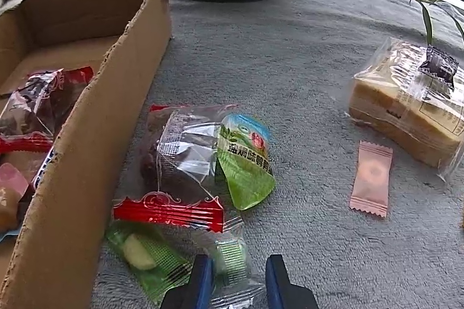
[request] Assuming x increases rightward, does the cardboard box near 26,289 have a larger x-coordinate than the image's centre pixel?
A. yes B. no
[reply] B
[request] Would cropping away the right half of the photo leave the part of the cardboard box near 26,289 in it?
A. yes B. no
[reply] A
